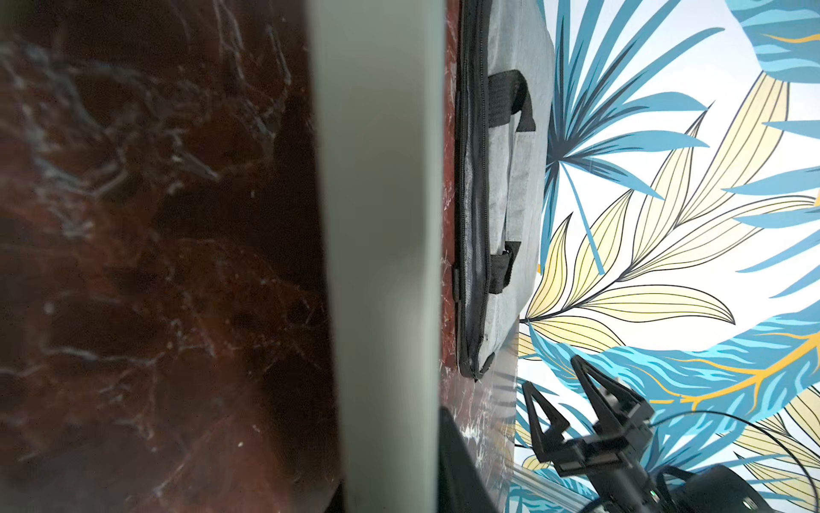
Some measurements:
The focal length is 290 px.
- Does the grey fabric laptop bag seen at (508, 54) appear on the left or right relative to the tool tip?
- Right
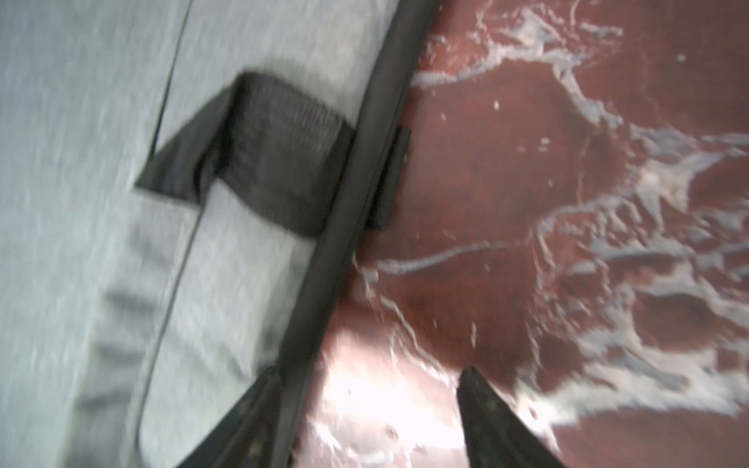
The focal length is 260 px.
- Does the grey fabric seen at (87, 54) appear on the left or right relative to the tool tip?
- Left
